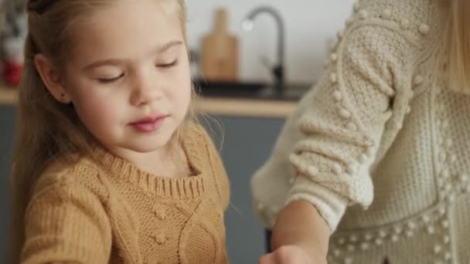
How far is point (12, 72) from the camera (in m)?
2.518
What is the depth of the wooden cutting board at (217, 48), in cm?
280.3
